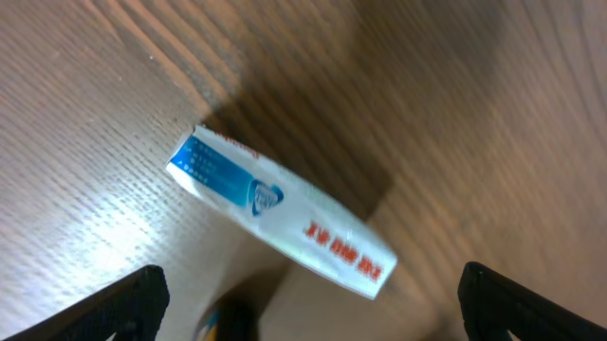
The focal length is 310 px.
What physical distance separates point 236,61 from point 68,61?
0.281 ft

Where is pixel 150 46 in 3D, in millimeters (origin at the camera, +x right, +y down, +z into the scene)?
(-84, -67, 165)

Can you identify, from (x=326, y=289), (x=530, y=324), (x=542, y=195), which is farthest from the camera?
(x=542, y=195)

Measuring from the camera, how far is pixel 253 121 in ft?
0.598

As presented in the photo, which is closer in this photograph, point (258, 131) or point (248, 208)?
point (248, 208)

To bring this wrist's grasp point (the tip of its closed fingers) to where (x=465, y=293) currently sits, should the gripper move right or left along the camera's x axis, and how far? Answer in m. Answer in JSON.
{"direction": "right", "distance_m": 0.049}

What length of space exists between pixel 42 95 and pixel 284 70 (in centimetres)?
12.8

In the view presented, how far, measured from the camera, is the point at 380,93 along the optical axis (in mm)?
196

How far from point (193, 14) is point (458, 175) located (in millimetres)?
199

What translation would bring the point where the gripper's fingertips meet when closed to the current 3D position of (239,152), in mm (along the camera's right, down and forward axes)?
(-28, -42, 40)

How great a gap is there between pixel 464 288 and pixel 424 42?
0.159m

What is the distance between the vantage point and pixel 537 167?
0.232 meters

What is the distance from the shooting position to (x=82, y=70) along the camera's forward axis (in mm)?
160

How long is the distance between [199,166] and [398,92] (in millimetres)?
134

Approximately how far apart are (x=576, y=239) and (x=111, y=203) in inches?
13.68

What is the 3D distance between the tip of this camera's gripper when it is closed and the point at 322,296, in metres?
0.131

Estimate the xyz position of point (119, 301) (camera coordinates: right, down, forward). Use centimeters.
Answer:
(-4.5, 3.1, 7.3)

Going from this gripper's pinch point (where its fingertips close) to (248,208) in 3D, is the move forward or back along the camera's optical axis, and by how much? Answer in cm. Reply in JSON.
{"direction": "forward", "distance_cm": 4.3}

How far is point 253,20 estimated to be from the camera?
0.567 ft

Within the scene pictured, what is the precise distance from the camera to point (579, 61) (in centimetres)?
22.2

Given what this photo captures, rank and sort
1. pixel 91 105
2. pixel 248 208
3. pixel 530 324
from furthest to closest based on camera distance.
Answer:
pixel 91 105
pixel 248 208
pixel 530 324

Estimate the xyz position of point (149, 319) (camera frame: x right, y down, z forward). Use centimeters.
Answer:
(-4.4, 4.2, 8.6)

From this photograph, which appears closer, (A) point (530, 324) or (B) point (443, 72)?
(A) point (530, 324)

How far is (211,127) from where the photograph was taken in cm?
17.8

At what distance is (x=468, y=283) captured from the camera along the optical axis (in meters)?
0.090

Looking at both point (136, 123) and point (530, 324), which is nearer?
point (530, 324)

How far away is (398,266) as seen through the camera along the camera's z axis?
8.75 inches
